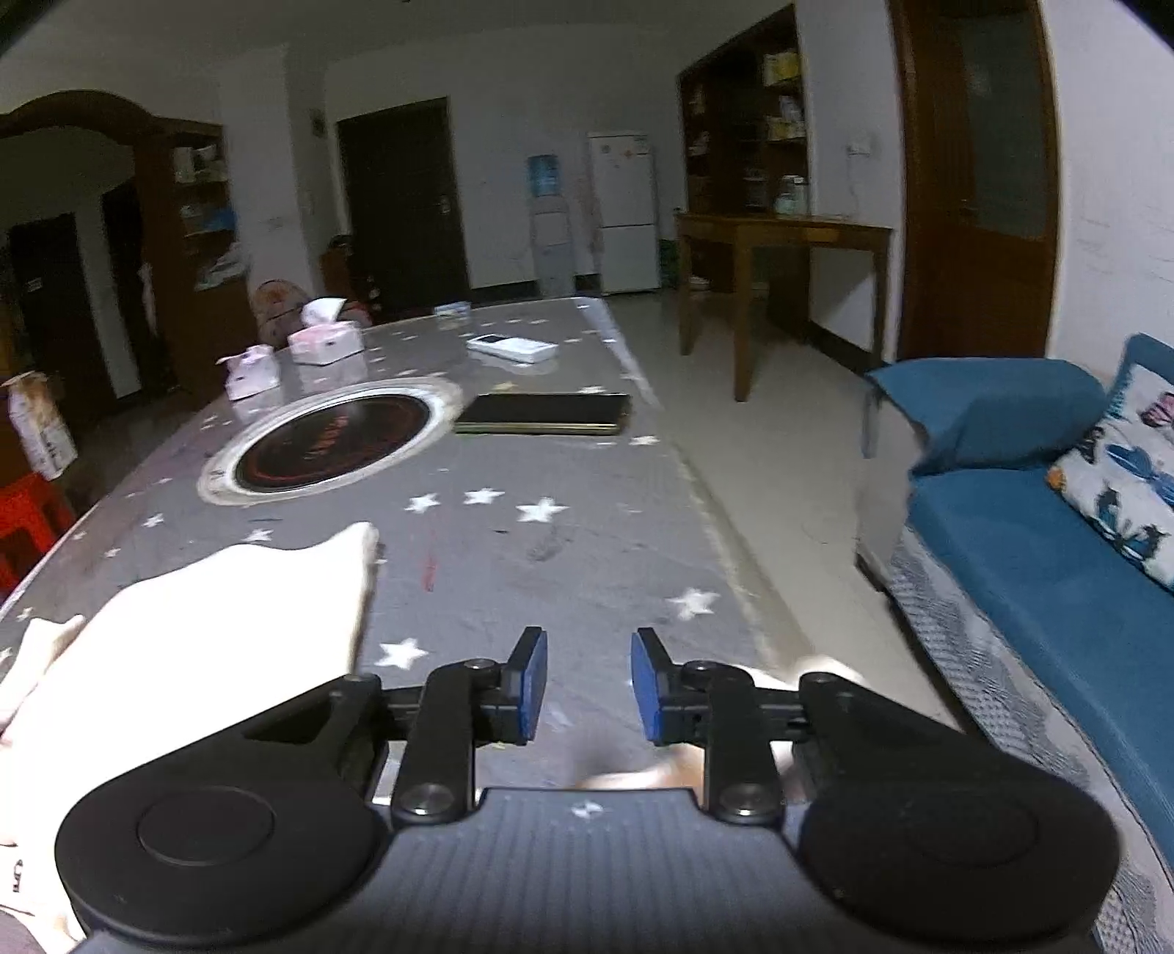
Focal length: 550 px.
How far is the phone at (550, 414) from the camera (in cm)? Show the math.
Actual size ≈ 16.3 cm
Edge pixels: (461, 414), (628, 414)
Size in the image = 628 − 461 = 167 px
Distance from the camera = focal length × actual size ÷ size in the image = 550 × 16.3 ÷ 167 = 53.7 cm
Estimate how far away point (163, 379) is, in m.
3.356
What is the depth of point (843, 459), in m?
1.766
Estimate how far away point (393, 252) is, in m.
4.280
